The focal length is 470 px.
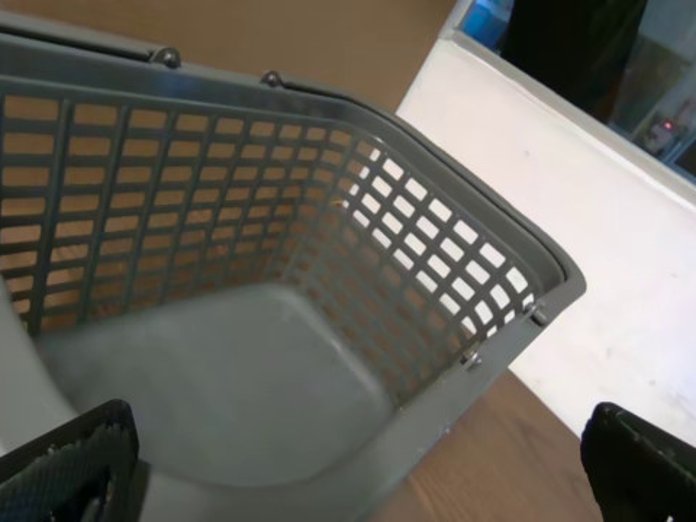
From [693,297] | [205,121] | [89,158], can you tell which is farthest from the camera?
[693,297]

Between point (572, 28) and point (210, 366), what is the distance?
74.2 cm

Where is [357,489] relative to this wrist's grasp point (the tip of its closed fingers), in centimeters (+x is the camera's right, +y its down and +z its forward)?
(0.2, 3.9, 5.5)

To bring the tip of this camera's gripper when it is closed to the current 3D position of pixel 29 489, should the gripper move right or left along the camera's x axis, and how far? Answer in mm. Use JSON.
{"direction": "left", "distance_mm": 46}

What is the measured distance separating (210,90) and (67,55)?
102 mm

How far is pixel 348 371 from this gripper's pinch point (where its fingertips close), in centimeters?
45.9

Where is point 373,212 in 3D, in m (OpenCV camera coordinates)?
(0.029, -0.054, 0.525)

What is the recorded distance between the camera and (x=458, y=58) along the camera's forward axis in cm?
82.5

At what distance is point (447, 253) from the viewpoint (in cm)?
49.3

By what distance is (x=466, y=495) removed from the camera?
20.42 inches

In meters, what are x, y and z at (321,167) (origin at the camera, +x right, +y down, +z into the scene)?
(-0.029, -0.102, 0.515)

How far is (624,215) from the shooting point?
668 mm

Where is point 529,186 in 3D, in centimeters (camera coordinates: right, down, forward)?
(29.4, -12.1, 75.3)

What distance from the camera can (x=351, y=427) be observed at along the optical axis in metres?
0.49

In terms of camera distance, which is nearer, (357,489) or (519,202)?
(357,489)

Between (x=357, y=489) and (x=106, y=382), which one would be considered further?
(x=106, y=382)

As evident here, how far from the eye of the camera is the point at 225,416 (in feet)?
1.41

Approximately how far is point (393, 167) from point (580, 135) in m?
0.37

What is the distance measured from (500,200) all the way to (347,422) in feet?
0.90

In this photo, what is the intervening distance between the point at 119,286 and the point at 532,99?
66.1cm

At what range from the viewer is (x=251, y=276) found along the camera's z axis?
558mm

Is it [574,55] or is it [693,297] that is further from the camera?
[574,55]

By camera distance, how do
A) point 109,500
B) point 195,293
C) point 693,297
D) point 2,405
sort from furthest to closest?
point 693,297 → point 195,293 → point 2,405 → point 109,500

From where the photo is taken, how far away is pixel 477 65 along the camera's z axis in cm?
80.4

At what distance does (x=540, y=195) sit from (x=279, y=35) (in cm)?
45.6

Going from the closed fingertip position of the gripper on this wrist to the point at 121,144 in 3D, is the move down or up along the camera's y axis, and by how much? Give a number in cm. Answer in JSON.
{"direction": "up", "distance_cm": 11.4}

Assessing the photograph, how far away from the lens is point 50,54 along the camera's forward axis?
10.41 inches
